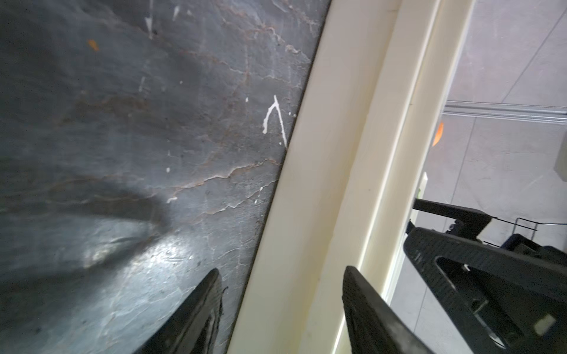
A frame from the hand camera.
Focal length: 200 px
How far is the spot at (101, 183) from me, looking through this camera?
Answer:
about 74 mm
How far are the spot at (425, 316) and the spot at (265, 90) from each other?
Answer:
about 895 mm
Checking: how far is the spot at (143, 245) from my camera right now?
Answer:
about 91 mm
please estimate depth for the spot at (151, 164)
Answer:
about 86 mm
